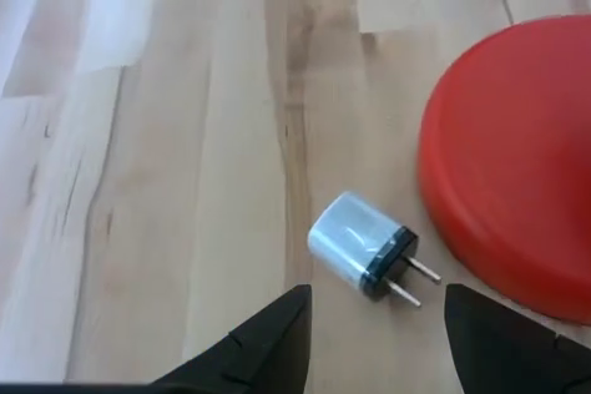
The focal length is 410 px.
### Please estimate how far the white charger at pixel (362, 243) lies ahead of the gripper tips along its pointing axis.
4.0 cm.

### how far left-right is the white charger at pixel (362, 243) relative to the hand
Left 0.4 cm.

